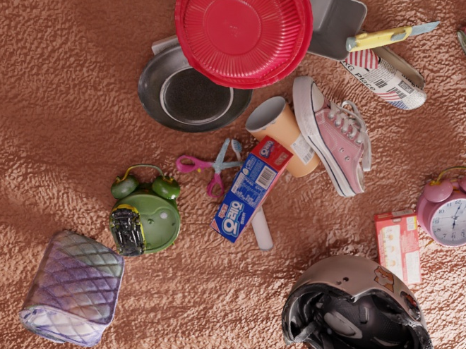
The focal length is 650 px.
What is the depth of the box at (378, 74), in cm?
101.5
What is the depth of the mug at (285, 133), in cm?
105.1
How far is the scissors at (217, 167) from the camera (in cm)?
107.9
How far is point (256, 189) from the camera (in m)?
1.016
